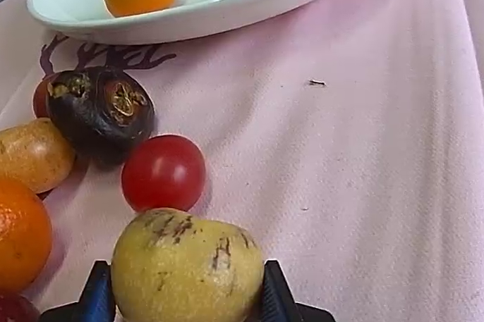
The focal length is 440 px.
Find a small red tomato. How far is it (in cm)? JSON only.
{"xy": [164, 170], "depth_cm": 14.5}
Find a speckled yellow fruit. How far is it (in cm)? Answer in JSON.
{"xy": [187, 275], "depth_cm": 10.3}
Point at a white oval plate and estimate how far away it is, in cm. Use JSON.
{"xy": [70, 2], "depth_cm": 28.1}
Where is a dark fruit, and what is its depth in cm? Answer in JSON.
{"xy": [105, 113], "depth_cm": 16.9}
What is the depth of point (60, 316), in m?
0.09
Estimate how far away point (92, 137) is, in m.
0.17
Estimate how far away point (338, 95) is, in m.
0.17
